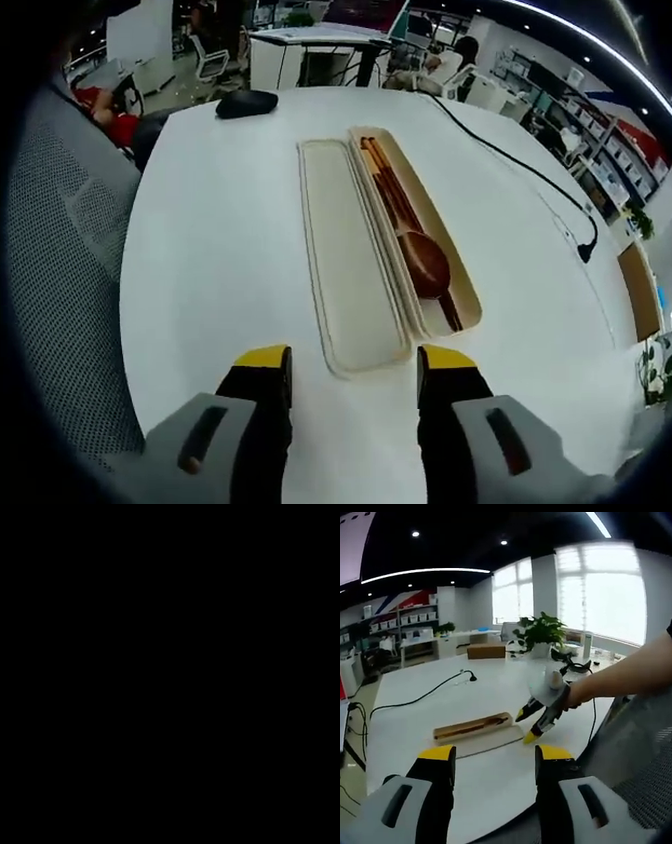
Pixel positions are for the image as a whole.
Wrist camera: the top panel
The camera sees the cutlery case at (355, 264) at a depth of seventeen centimetres.
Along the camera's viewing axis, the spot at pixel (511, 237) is twenty-one centimetres out.
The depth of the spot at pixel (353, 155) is twenty-three centimetres.
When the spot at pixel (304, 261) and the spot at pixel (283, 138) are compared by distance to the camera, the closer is the spot at pixel (304, 261).
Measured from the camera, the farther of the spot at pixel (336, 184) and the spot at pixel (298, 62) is the spot at pixel (298, 62).
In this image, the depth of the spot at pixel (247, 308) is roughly fourteen centimetres.
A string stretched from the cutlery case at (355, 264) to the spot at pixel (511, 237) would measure twenty centimetres.
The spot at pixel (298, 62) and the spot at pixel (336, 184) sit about one hundred eighty-five centimetres from each other.
